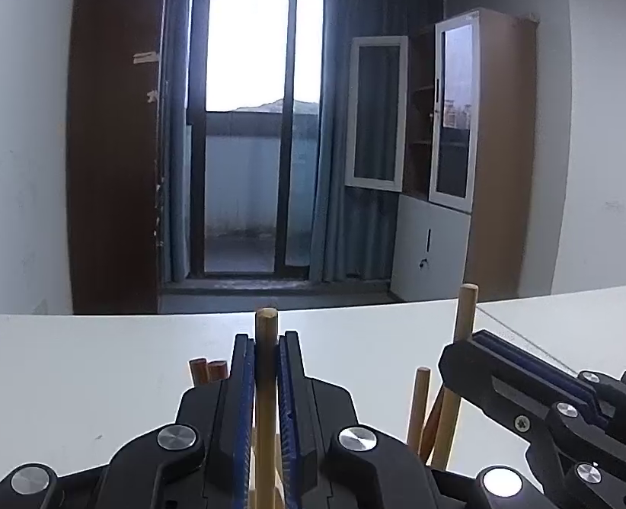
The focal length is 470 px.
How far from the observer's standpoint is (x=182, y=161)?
120.58 inches

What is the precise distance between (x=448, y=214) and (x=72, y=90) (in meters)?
2.031

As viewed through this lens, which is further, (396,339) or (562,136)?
(562,136)

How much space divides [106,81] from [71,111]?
8.57 inches

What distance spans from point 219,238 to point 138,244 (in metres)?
1.241

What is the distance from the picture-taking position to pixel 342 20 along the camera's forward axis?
296.4cm

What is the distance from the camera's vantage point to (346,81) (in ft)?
10.065

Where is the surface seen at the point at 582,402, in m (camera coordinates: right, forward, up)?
(0.086, 0.125, -0.047)

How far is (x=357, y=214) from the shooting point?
328.2 cm

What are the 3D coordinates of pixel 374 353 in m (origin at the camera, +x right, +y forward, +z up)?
(0.100, 0.742, -0.160)

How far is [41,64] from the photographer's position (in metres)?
1.502

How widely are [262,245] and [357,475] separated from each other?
3.396 meters

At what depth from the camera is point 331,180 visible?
10.578ft

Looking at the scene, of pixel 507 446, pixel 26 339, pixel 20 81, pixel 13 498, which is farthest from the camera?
pixel 20 81

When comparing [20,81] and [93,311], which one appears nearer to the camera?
[20,81]

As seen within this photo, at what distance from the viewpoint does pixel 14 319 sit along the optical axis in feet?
2.385

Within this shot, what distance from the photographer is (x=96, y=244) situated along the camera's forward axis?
6.912 feet
